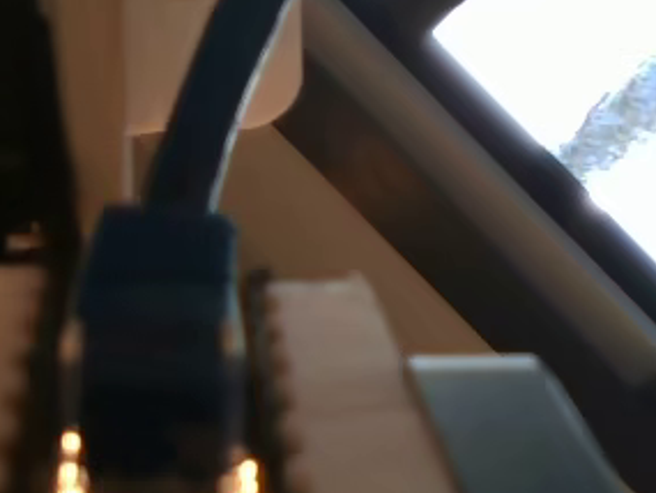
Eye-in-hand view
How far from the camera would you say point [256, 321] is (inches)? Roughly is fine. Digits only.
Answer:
5
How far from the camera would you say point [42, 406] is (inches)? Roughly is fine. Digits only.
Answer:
4
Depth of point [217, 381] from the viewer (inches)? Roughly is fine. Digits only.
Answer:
4
